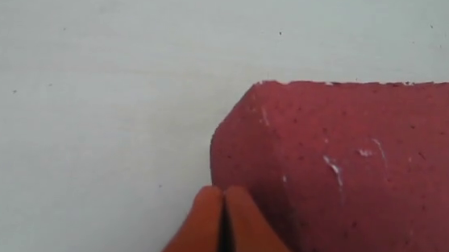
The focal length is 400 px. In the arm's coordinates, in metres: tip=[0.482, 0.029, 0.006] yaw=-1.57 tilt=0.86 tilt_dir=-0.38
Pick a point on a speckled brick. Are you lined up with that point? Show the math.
Speckled brick: at (361, 171)
Going straight down, the gripper lands at: (196, 228)
Error right in the image: about 0.030 m
Error up in the image: about 0.011 m
Image right, in the arm's axes = (cos(yaw), sin(yaw)) = (cos(-1.57), sin(-1.57)) = (0.001, -1.000)
Image up, in the arm's axes = (-sin(yaw), cos(yaw)) = (1.000, 0.001)
Move = error right * image right + error up * image up = 0.030 * (0.001, -1.000) + 0.011 * (1.000, 0.001) = (0.011, -0.030) m
Target = tip + move = (0.482, 0.029) + (0.011, -0.030) = (0.493, -0.001) m
Length of the move = sqrt(0.011^2 + (-0.030)^2) = 0.032 m
Lined up (within 0.02 m)? 0.032 >= 0.02, so no
